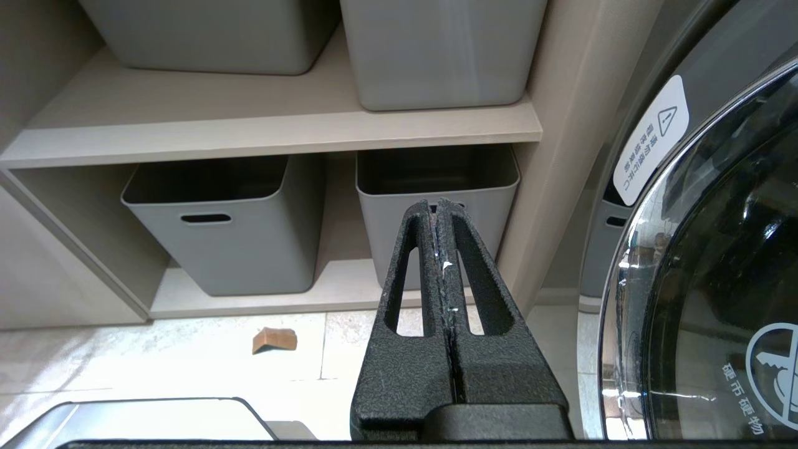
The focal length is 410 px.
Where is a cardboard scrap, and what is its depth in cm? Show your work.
Position in the image: (272, 338)
Endpoints: (252, 341), (296, 337)
Apparent size = sqrt((296 - 252)^2 + (341 - 337)^2) = 44 px
True size: about 8.7 cm
Distance from the camera = focal length * true size / apparent size = 410 * 8.7 / 44 = 81.1 cm
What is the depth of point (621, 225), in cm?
34.0
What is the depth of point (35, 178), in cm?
56.9
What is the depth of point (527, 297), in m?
0.734
